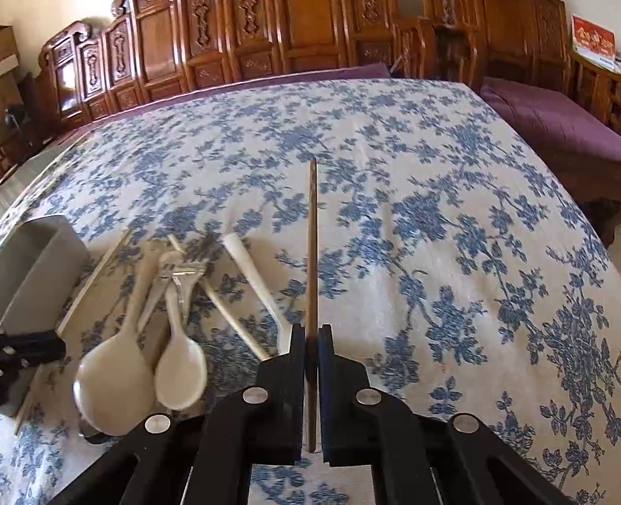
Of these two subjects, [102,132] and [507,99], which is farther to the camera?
[507,99]

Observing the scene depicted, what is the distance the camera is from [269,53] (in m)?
1.096

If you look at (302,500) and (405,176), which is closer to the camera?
(302,500)

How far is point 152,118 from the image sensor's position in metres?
0.601

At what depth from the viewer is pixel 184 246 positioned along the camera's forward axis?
0.270 metres

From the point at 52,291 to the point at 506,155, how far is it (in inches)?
20.77

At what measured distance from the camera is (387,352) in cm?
17.8

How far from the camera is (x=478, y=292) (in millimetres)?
197

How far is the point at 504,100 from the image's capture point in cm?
68.1

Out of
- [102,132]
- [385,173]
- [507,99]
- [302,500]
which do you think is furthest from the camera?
[507,99]

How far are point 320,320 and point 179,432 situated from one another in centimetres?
14.3

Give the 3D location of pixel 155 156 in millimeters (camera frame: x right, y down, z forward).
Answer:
(-243, -152, 433)

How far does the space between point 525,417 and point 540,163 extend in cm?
32.4

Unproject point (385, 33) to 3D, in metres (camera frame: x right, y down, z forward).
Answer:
(0.295, -0.865, 0.988)

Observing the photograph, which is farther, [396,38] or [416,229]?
[396,38]

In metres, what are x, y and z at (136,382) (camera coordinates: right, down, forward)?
(-0.107, 0.079, 0.158)

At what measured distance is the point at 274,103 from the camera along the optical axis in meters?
0.517

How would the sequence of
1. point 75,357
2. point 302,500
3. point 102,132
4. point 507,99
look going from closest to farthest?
1. point 302,500
2. point 75,357
3. point 102,132
4. point 507,99

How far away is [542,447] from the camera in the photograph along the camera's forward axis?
114mm

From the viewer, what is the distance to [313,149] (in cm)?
36.5

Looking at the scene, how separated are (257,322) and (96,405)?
0.400 feet

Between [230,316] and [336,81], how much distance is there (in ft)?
1.836

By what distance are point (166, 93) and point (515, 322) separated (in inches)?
61.24
